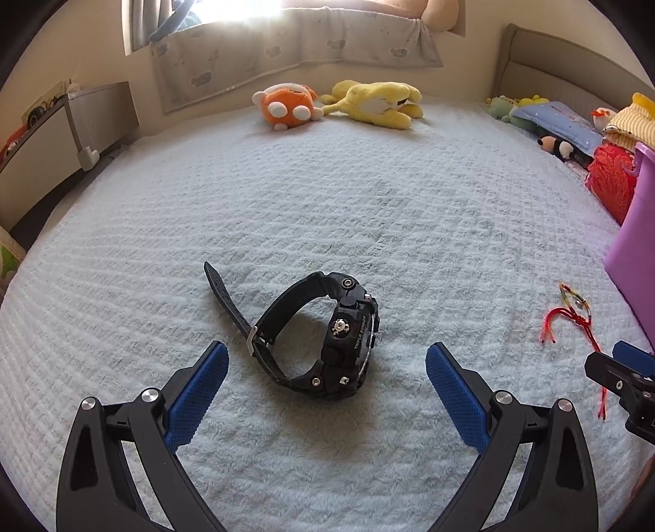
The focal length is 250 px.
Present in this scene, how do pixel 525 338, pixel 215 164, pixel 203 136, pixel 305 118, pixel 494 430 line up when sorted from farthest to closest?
pixel 203 136 > pixel 305 118 > pixel 215 164 > pixel 525 338 > pixel 494 430

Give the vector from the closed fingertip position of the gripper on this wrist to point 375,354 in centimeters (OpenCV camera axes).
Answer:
(2.8, 1.3, 1.3)

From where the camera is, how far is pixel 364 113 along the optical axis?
1.450 ft

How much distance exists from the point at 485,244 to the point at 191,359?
261mm

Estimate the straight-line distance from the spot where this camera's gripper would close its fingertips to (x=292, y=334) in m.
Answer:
0.03

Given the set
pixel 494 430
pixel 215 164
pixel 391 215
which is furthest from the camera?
pixel 215 164

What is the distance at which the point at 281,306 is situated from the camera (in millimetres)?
140

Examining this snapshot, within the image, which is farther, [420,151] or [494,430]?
[420,151]

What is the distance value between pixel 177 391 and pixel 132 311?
0.466 ft

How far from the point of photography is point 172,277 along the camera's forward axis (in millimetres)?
185

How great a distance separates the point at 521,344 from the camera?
13.4 cm

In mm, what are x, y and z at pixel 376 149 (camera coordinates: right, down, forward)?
(76, -195, 354)

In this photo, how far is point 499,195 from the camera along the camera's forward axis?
0.27 meters

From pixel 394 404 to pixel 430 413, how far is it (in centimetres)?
2.1

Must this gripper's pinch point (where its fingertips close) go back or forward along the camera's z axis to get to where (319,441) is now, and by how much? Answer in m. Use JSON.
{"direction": "back", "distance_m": 0.021}

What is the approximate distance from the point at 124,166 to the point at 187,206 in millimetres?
434

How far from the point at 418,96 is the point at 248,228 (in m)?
0.58

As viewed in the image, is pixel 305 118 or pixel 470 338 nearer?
pixel 470 338

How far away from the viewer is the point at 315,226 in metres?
0.22

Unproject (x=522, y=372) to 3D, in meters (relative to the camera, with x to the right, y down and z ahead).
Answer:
(0.129, 0.065, 0.120)

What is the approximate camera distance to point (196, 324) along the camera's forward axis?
0.511 feet

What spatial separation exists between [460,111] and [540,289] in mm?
865

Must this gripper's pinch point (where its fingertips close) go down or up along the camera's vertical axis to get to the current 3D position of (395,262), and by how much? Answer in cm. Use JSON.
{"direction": "up", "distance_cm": 4.4}

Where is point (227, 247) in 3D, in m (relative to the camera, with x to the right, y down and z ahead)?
(-0.087, -0.023, 0.206)

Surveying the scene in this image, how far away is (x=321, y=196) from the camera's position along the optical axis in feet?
0.84

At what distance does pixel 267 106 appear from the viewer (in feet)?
1.37
